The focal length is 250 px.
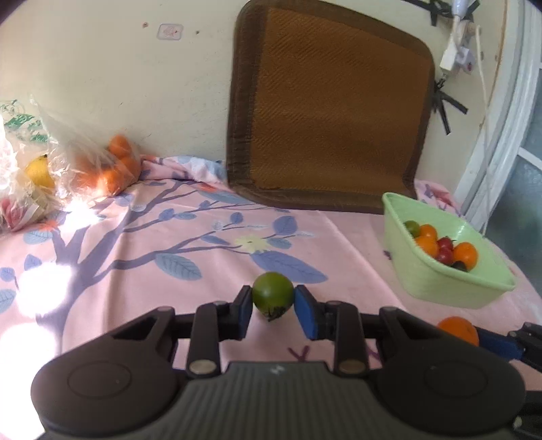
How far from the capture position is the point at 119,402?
3.9cm

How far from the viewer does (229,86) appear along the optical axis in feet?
1.016

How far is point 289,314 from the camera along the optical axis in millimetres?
177

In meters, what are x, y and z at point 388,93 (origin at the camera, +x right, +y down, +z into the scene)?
(0.190, -0.239, 0.353)

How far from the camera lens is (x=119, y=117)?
282 millimetres

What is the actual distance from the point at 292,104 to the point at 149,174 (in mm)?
232

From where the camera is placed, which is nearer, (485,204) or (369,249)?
(369,249)

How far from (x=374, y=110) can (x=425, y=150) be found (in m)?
0.203

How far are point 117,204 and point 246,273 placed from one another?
6.76 inches

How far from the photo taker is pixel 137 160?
0.992 feet

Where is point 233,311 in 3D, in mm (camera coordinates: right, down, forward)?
(-20, 36, 109)

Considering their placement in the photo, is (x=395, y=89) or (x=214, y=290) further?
(x=395, y=89)

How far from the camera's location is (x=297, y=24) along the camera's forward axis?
0.857ft

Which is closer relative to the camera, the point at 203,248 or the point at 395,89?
the point at 203,248

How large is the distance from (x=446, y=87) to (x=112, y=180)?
25.12 inches

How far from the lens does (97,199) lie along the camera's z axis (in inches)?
9.31

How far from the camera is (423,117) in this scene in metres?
0.397

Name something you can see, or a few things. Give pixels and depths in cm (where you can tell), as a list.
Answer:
- light green basket (440, 281): 19.5 cm
- clear plastic bag (51, 169)
- pink floral cloth (142, 244): 20.1 cm
- brown woven mat (332, 112): 35.5 cm
- green fruit (273, 293): 14.4 cm
